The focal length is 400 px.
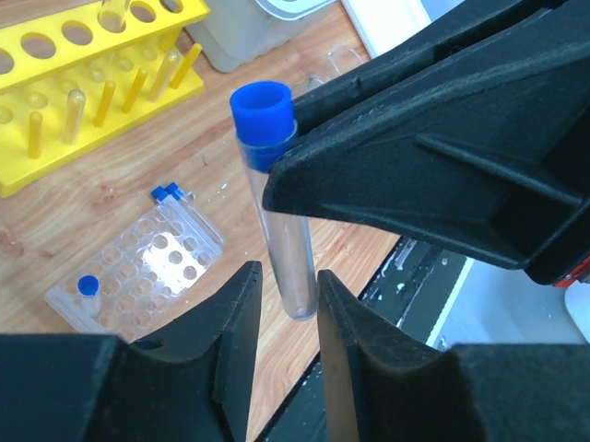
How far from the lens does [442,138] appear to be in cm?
9.4

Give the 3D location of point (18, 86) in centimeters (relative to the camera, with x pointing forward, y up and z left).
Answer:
(27.5, 9.5, 19.4)

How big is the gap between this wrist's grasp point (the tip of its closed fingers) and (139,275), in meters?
0.259

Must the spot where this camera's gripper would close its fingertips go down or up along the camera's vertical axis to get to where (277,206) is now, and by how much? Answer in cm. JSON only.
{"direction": "up", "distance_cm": 2.3}

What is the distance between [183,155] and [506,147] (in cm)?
37.2

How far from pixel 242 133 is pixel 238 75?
448 millimetres

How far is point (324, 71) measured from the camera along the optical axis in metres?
0.594

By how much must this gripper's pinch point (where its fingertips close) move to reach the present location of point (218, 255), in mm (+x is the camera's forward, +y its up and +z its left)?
(264, -16, 76)

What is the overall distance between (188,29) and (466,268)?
535 millimetres

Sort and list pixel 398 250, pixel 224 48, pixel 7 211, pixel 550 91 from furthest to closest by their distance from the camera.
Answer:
pixel 398 250, pixel 224 48, pixel 7 211, pixel 550 91

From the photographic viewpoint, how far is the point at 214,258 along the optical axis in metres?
0.409

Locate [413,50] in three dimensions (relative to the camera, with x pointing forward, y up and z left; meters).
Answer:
(0.094, 0.040, -0.028)

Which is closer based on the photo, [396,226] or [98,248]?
[396,226]

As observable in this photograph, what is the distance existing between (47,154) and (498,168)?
361 millimetres

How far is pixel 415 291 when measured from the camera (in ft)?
1.850

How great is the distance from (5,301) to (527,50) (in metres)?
0.369

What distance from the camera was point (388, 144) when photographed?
90 millimetres

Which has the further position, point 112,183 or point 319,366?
point 319,366

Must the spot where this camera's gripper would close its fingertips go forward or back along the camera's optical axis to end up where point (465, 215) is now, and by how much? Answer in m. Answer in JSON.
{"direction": "back", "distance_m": 0.033}

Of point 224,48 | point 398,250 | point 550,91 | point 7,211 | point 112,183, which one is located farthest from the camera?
point 398,250

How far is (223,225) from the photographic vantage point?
16.95 inches

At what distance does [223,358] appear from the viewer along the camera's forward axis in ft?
0.235

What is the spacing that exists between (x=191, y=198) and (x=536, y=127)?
0.360 metres

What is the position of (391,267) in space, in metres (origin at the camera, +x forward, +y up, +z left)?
(0.556, -0.065, -0.134)

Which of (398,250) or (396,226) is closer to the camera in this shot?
(396,226)

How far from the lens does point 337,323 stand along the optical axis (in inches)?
3.63

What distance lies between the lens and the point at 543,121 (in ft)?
0.325
